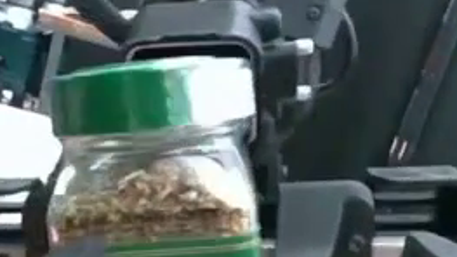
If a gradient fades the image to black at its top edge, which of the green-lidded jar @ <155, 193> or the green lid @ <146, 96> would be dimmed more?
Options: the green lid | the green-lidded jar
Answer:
the green lid
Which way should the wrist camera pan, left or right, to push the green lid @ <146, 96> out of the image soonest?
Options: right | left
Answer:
right
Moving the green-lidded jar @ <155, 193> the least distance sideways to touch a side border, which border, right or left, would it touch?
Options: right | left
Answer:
left
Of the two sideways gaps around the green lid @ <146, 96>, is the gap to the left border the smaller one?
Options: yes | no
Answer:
yes
